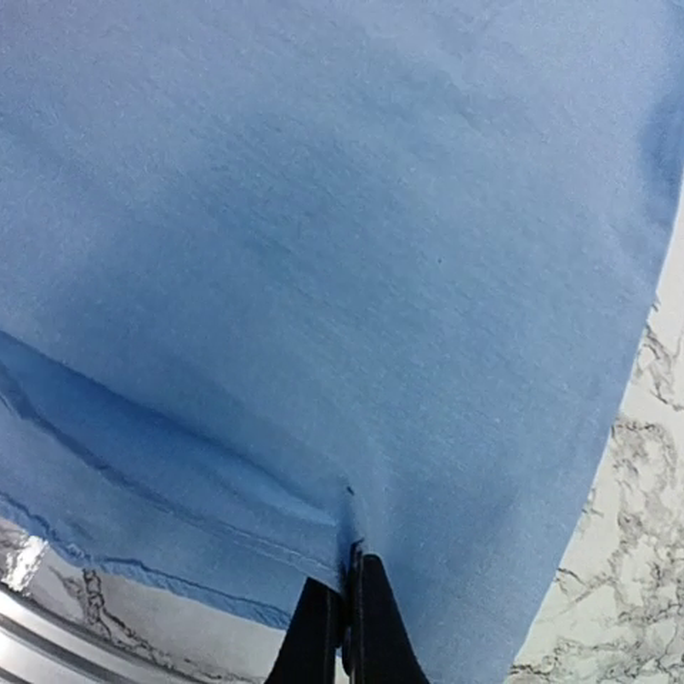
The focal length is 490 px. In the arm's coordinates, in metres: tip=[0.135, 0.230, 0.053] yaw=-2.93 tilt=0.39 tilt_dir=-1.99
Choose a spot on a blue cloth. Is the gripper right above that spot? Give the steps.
Blue cloth: pixel (261, 285)
Going straight down, the gripper lands at: (292, 498)
Gap right in the image ≈ -0.007 m
Gap up in the image ≈ 0.060 m
Image right, in the arm's axes = (cos(yaw), sin(yaw)) = (cos(-2.93), sin(-2.93)) = (-0.978, -0.210)
Image up, in the arm's axes = (-sin(yaw), cos(yaw)) = (0.210, -0.978)
Move = gap right · image right + gap up · image up = -0.007 · (-0.978, -0.210) + 0.060 · (0.210, -0.978) = (0.019, -0.057) m
New position = tip + move = (0.135, 0.230) + (0.019, -0.057) = (0.154, 0.173) m
Length of the move = √(0.019² + (-0.057)²) = 0.060 m
Lined up (within 0.02 m)? 0.060 ≥ 0.02, so no
